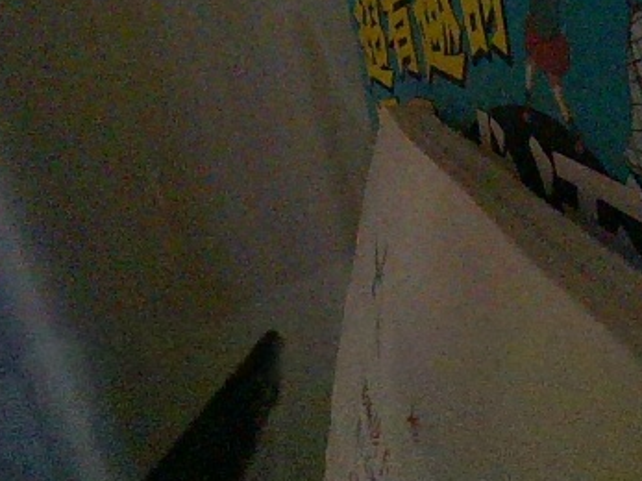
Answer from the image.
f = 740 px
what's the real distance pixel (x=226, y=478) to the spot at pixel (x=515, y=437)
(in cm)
3.0 cm
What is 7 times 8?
7 times 8 is 56.
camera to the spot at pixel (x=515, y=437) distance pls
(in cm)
7.6 cm
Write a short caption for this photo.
Dim close-up of printed paper items
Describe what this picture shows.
A dark, grainy close-up shows a pale, paper-like surface with small markings, a teal printed cover with yellow characters at the top right, and a dark pointed shape at the bottom.
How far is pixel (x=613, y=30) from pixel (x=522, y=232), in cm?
2.5 cm
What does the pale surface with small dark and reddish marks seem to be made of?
It seems to be made of paper.
